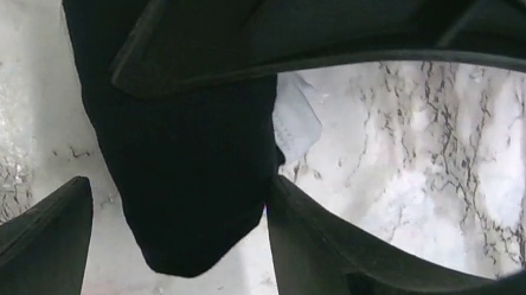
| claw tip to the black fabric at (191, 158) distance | 1 cm. |
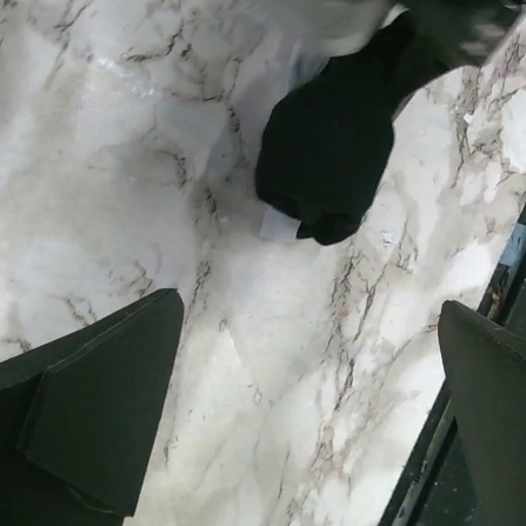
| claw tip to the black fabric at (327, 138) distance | 8 cm. |
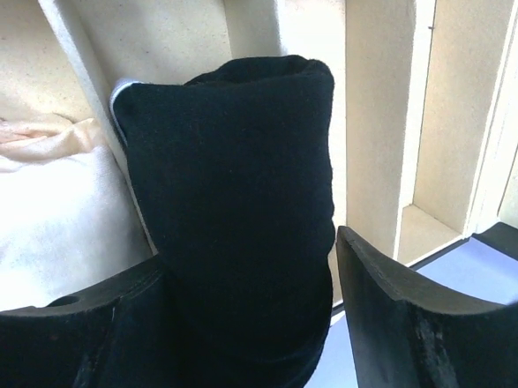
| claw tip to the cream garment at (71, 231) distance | 8 cm. |
